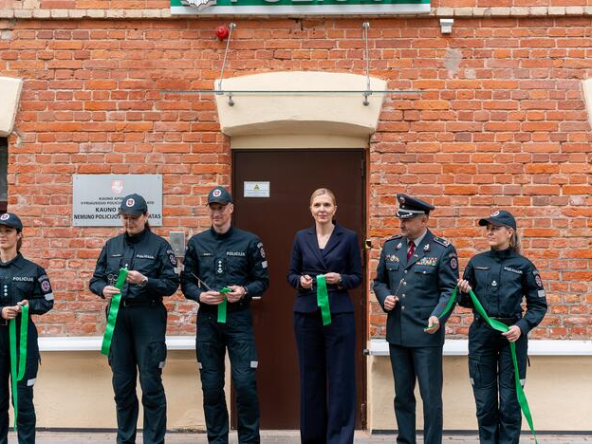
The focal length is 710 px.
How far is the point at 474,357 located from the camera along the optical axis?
4928 mm

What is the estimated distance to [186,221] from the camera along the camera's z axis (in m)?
6.00

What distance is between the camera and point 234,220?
6.17 meters

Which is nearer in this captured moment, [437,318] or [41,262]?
[437,318]

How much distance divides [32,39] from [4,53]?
269 millimetres

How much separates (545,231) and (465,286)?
52.8 inches

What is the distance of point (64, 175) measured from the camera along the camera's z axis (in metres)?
6.08

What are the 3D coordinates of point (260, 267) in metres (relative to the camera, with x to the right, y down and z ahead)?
(-0.25, 0.32, 5.14)

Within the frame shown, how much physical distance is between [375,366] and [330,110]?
2142mm

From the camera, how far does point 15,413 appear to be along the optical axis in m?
5.01

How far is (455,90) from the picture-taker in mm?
5918

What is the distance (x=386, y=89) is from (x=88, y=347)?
325 centimetres

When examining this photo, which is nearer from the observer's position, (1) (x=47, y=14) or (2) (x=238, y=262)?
(2) (x=238, y=262)

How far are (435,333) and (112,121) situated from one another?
3.22m

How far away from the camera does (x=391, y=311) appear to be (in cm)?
493

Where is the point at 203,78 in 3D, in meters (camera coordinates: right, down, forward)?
(-0.78, -1.21, 6.04)

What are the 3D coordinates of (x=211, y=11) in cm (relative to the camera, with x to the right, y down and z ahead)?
(-70, -174, 596)

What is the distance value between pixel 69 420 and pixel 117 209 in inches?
71.3

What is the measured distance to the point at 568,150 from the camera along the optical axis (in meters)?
5.83

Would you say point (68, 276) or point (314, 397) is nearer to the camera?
point (314, 397)

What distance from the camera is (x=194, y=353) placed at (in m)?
5.92
